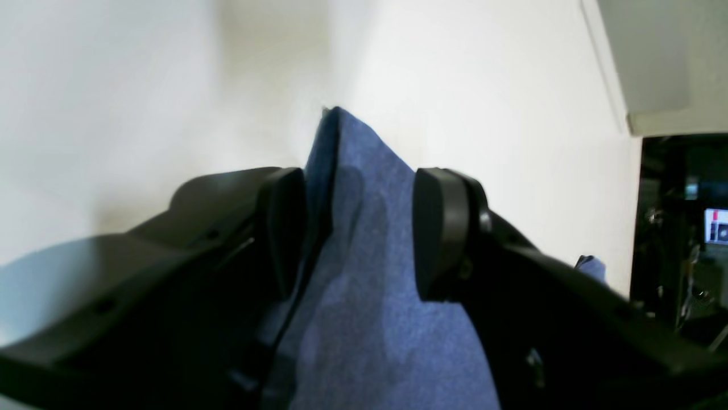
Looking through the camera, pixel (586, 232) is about 35.9 centimetres away.
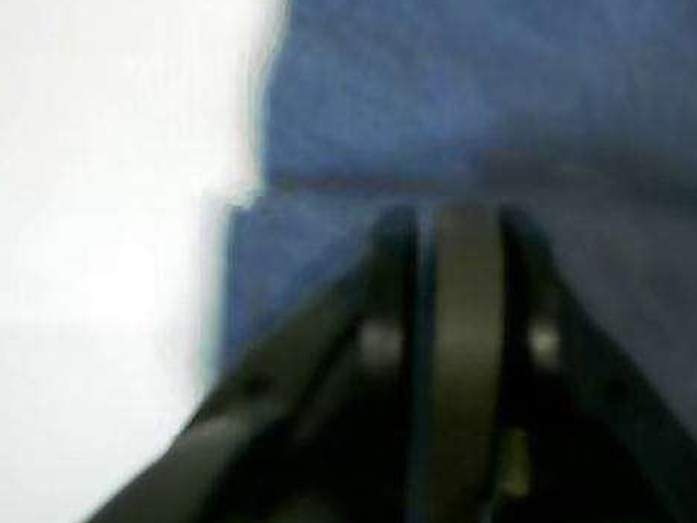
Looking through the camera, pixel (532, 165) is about 14.4 centimetres away.
